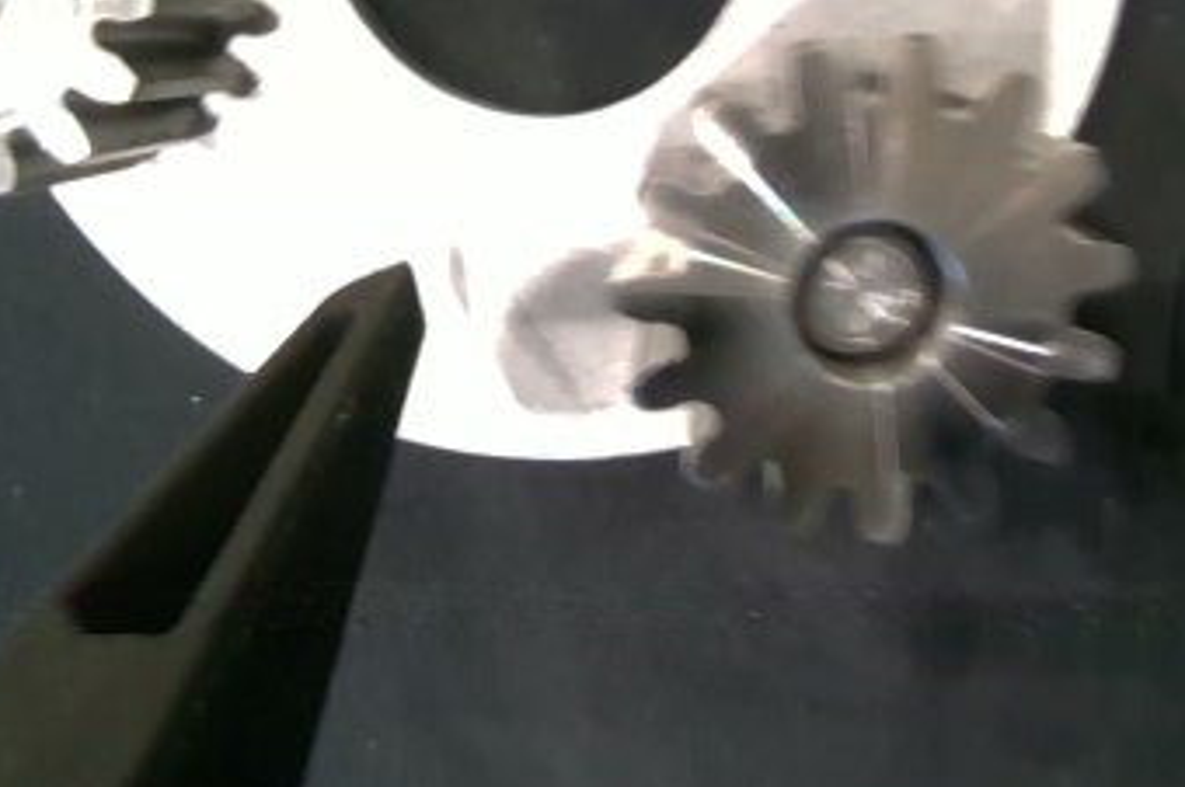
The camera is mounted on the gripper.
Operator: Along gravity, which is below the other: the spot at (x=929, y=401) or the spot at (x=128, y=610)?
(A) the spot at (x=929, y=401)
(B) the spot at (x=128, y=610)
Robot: (A)
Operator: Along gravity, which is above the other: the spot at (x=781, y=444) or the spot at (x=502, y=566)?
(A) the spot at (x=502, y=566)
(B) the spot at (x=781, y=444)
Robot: (B)
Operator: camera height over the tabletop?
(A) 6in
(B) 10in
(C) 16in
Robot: (A)
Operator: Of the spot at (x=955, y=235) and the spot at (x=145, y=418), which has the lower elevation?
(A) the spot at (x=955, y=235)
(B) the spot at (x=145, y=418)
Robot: (B)
